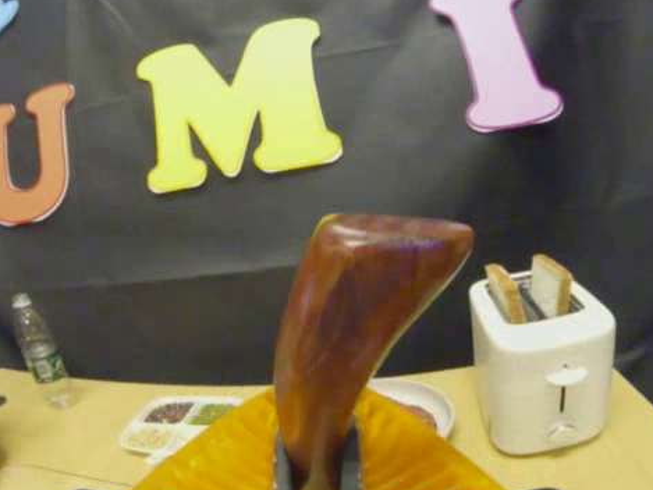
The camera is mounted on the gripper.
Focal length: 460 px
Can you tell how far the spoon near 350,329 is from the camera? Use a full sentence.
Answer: Relative to the camera, the spoon near 350,329 sits at a depth of 8.8 centimetres.
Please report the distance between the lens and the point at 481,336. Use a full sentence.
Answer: Measured from the camera, the point at 481,336 is 46.6 centimetres away.
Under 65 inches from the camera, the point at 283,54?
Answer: yes
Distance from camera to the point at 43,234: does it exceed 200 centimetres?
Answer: no
